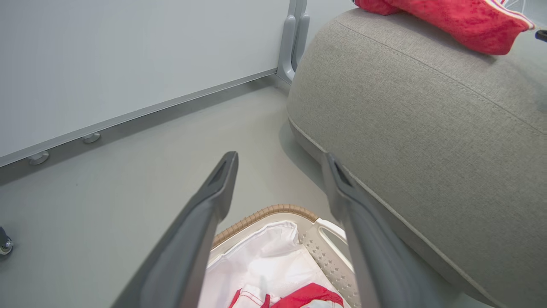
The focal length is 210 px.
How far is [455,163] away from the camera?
25.7 cm

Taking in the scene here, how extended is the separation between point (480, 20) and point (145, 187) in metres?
0.61

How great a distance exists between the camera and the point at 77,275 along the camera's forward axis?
0.32 meters

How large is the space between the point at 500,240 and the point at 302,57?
40.7cm

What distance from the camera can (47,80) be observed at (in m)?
0.33

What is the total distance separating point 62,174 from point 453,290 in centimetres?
82.8

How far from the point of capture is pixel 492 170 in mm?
234

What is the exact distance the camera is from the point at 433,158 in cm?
27.4

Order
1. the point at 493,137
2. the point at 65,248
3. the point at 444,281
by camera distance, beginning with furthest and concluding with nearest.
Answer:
the point at 444,281 > the point at 65,248 > the point at 493,137

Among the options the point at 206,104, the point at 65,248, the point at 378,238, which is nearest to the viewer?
the point at 378,238

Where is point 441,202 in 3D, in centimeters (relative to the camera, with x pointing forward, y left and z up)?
(28.6, -23.5, -7.9)

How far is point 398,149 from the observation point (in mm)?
304

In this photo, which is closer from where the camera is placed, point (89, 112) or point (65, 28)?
point (65, 28)

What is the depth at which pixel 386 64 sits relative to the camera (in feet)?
0.96

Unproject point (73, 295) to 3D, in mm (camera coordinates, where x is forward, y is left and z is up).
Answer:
(298, 313, -234)

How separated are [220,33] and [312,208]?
46.2cm

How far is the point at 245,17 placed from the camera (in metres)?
0.51

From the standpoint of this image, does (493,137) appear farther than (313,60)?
No

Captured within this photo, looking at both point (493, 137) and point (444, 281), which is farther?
point (444, 281)

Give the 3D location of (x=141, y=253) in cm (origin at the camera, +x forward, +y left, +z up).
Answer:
(35.5, 23.2, -18.8)

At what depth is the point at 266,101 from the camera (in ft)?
2.27

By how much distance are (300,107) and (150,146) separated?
1.226ft

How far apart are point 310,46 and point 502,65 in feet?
0.91
